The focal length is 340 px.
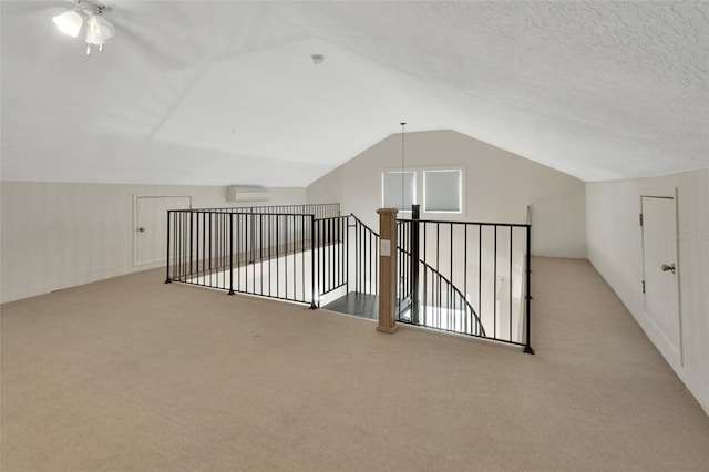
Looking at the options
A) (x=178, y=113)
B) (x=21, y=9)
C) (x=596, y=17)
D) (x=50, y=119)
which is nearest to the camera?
(x=596, y=17)

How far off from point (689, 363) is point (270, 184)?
7.07m

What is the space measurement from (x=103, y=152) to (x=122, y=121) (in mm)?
656

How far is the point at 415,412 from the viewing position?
1850 mm

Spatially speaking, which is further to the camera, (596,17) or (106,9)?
(106,9)

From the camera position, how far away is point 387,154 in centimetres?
816

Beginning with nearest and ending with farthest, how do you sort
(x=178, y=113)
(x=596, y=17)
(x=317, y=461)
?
(x=596, y=17) < (x=317, y=461) < (x=178, y=113)

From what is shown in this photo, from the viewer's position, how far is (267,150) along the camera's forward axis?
6.00 m

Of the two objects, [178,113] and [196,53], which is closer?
[196,53]

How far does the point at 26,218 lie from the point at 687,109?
5.58 metres

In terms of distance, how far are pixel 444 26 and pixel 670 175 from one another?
1.98 m

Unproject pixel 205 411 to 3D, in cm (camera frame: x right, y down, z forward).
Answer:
(-81, 96, 187)

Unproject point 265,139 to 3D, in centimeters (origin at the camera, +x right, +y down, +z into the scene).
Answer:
(-145, -158, 557)

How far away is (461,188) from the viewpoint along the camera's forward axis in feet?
24.5

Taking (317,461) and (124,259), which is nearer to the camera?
(317,461)

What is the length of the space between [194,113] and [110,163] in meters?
1.28

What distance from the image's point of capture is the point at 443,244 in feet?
25.6

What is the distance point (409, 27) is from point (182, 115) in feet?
11.1

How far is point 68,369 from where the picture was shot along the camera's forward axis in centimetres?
233

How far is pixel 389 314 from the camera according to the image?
2.92m

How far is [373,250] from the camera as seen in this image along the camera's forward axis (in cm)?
843

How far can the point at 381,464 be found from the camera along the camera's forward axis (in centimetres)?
150

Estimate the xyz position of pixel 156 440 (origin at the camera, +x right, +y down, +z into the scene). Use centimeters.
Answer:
(-95, 99, 165)
